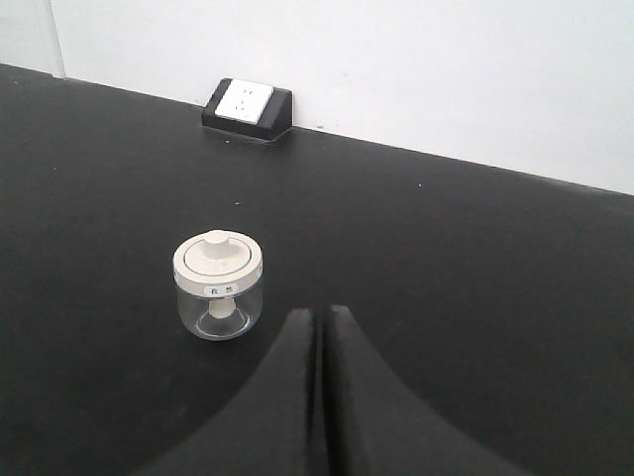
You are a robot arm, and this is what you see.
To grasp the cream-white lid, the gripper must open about 7.8 centimeters.
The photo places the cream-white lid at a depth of 43.7 centimeters.
